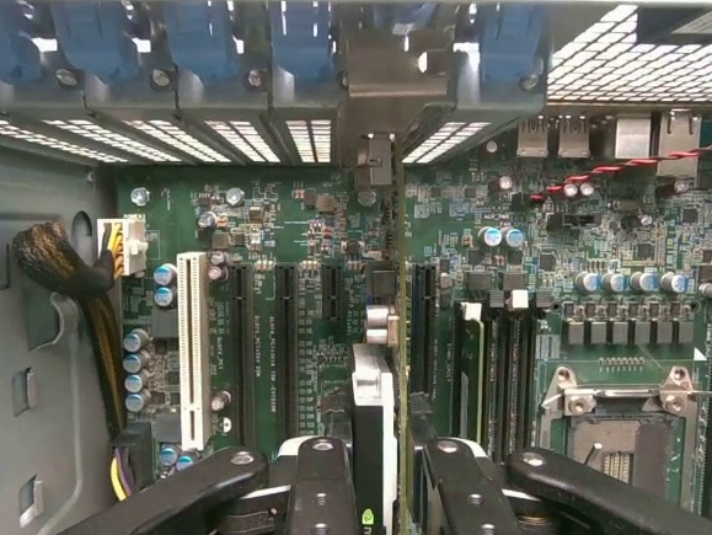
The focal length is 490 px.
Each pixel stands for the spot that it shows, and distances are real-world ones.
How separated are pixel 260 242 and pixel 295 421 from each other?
84 mm

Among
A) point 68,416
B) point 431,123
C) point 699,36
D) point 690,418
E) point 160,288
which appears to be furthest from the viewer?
point 690,418

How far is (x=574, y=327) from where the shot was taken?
0.221 metres

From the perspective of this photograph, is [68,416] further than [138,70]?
Yes

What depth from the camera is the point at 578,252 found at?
8.80 inches

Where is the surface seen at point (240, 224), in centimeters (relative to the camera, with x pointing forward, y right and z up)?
(21.5, -5.2, 1.9)

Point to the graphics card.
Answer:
[373, 410]

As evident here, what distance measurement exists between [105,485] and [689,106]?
28.8 centimetres

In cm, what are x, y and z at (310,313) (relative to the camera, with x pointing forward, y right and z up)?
(22.0, -2.1, -2.1)

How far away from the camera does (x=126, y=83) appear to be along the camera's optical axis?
0.103 metres

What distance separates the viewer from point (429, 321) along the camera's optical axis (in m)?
0.218

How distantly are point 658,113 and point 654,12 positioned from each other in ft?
0.406

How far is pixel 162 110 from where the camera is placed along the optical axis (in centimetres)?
10.7

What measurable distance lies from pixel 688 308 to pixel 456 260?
11.2cm

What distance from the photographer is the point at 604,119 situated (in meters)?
0.199

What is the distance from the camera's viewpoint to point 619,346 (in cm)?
22.8

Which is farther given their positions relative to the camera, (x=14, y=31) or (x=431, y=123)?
(x=431, y=123)

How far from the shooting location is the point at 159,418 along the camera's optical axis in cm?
21.7
